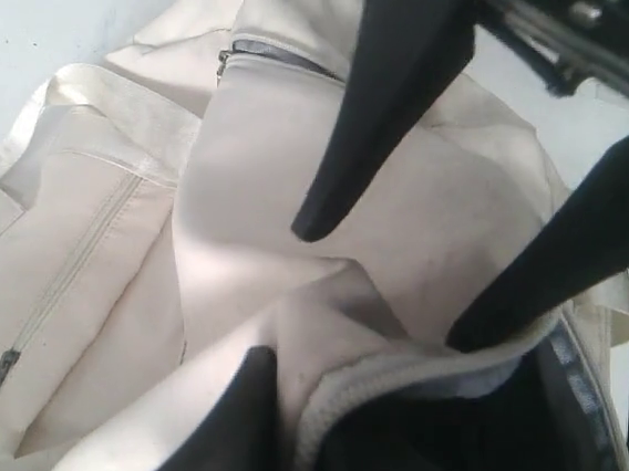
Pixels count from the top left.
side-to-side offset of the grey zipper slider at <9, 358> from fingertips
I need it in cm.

16.2 centimeters left

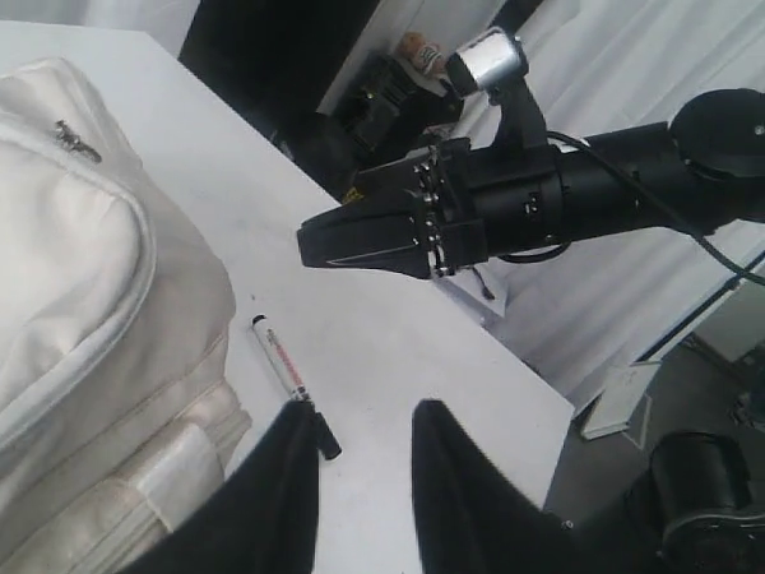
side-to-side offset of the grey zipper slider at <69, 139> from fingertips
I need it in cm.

13.3 centimeters left

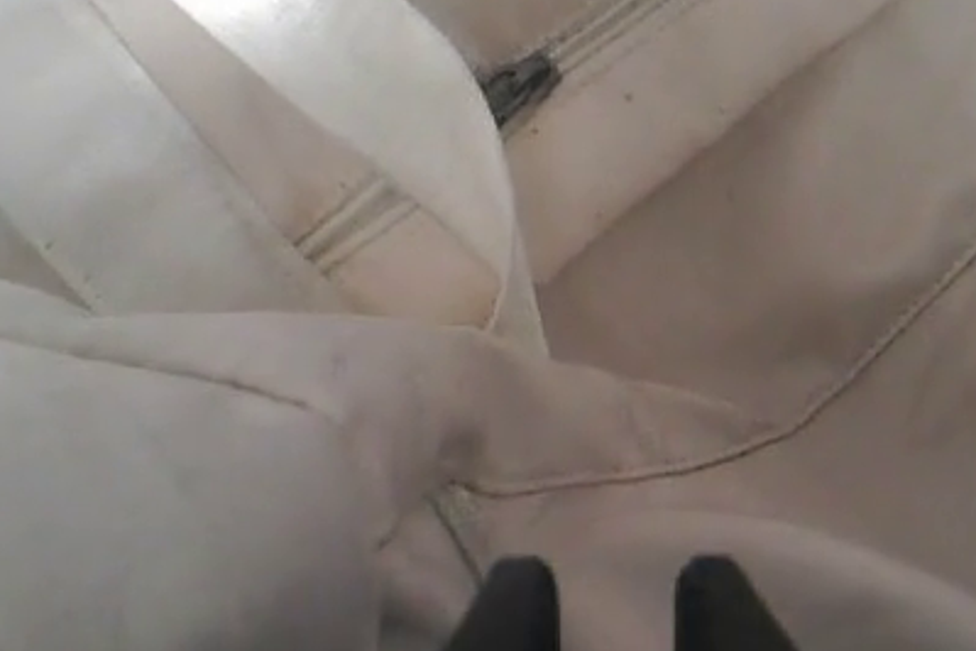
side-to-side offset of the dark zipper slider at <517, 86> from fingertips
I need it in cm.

1.9 centimeters left

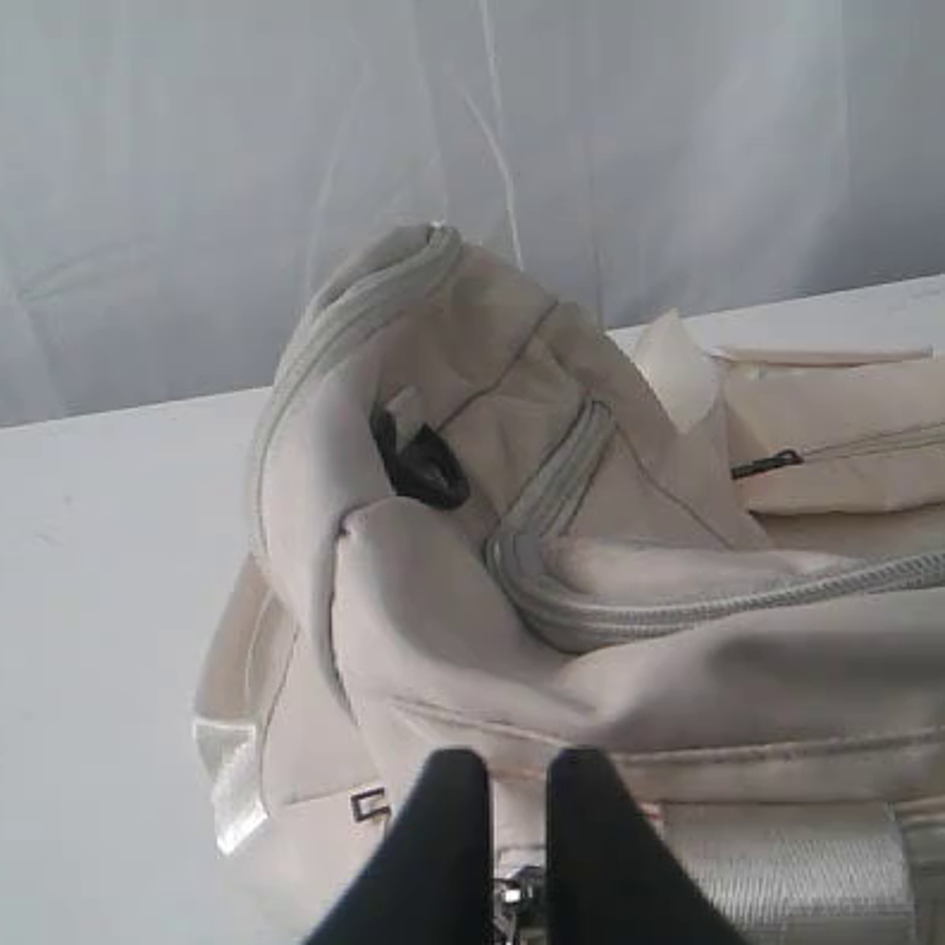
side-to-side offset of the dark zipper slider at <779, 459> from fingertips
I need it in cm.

12.2 centimeters right

